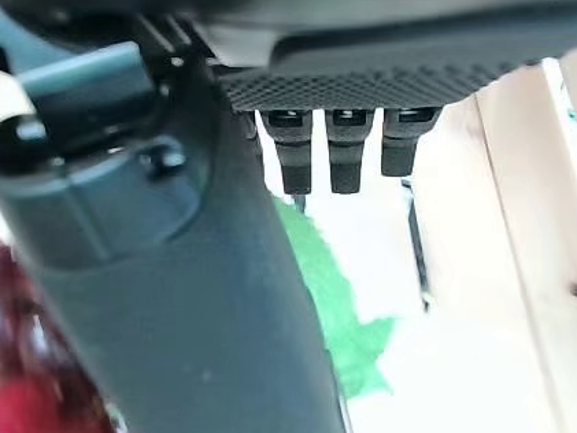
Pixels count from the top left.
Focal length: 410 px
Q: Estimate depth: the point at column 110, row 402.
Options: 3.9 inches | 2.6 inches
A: 2.6 inches
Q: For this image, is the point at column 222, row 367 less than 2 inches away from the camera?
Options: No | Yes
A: No
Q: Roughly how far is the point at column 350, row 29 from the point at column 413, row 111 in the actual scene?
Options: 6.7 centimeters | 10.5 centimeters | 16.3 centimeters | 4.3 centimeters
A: 6.7 centimeters
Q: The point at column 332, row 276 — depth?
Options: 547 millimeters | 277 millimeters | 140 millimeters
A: 140 millimeters
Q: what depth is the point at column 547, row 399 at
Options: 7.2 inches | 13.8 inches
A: 7.2 inches
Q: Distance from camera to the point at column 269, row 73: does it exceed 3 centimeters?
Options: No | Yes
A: Yes
